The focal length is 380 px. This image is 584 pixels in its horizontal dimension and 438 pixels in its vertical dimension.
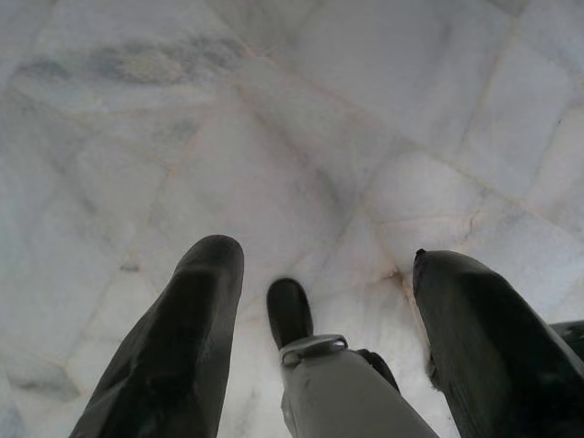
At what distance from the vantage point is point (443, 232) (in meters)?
0.656

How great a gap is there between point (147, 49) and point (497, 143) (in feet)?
2.120

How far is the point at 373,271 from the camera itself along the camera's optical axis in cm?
65.0

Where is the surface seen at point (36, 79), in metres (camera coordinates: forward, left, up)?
(0.645, 0.447, 0.244)

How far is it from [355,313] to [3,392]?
61.5 centimetres

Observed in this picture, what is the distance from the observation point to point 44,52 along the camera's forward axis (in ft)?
2.121

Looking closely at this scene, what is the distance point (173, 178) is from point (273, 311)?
0.942 ft

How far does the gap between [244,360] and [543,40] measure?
79.1 cm

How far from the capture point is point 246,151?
648mm

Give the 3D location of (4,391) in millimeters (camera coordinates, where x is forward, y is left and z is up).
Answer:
(632, 490, -294)

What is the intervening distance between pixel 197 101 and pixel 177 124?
5.4 cm

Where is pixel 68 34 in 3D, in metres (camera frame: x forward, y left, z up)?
(0.648, 0.392, 0.324)

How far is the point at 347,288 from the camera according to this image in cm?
64.8

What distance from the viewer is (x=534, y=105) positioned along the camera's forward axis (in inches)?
26.28

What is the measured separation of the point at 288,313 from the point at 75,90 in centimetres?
53.5

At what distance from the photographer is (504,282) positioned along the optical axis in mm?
75

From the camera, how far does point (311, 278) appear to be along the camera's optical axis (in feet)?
2.122

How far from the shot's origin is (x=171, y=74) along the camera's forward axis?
25.51 inches
